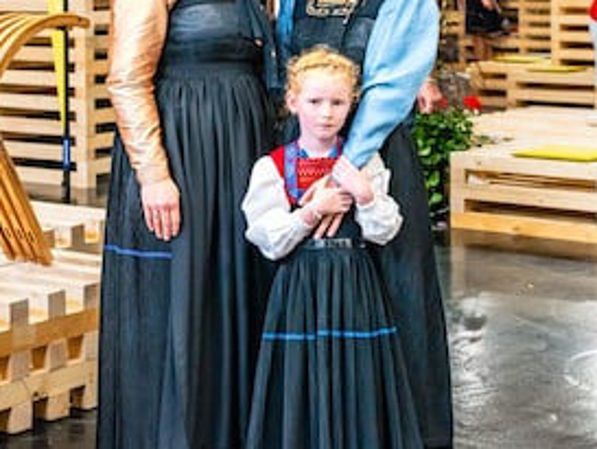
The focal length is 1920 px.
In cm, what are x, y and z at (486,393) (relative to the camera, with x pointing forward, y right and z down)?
(621, 60, 54)

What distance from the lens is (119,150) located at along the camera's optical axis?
470cm

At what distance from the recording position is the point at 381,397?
4.45 meters

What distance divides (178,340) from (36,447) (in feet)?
3.80

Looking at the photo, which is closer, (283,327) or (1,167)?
(283,327)

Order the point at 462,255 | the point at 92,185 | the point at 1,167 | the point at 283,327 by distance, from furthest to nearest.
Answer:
the point at 92,185 → the point at 462,255 → the point at 1,167 → the point at 283,327

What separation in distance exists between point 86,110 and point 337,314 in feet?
23.8

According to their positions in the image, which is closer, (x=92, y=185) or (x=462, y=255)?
(x=462, y=255)

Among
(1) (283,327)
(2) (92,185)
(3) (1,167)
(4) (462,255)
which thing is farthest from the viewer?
(2) (92,185)

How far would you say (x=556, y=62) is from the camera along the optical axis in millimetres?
15235

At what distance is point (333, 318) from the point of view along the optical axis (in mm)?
4393

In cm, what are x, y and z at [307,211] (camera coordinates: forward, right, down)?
(437, 2, -3)

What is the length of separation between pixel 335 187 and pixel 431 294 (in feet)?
1.39

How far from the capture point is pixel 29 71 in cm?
1167

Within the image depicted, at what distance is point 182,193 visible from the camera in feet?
14.9

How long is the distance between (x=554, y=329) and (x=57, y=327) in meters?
2.20

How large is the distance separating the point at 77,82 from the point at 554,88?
504cm

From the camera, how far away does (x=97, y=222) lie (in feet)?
23.3

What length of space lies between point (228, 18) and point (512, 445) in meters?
1.66

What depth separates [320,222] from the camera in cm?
440

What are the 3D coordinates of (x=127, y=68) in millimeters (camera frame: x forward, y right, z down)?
(4526, -403, -367)

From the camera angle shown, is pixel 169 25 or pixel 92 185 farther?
pixel 92 185

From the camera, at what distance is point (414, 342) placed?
460cm
